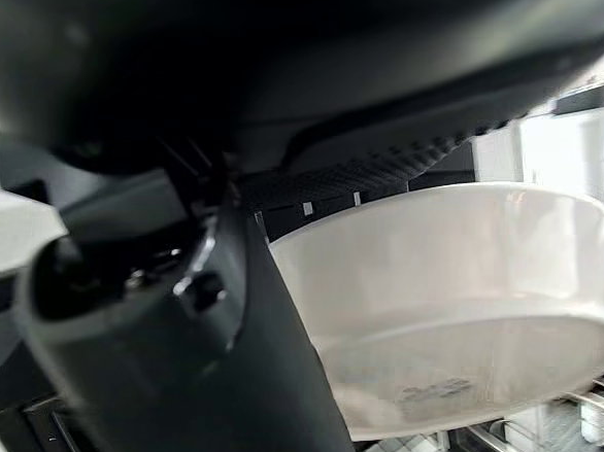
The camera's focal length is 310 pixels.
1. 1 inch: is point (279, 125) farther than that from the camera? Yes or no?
yes
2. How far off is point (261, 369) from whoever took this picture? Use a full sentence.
As far as I can tell, point (261, 369) is 2.5 inches from the camera.
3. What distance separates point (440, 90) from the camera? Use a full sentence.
The distance between the lens and point (440, 90) is 2.5 inches.
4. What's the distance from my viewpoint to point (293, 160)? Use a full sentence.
The camera sees point (293, 160) at a depth of 2.8 inches.
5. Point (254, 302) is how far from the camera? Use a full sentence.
As far as I can tell, point (254, 302) is 2.4 inches from the camera.
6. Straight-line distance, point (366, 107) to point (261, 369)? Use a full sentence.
Between point (366, 107) and point (261, 369), the distance is 2.2 inches.
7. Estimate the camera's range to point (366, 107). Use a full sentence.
The distance between the lens and point (366, 107) is 2.4 inches.
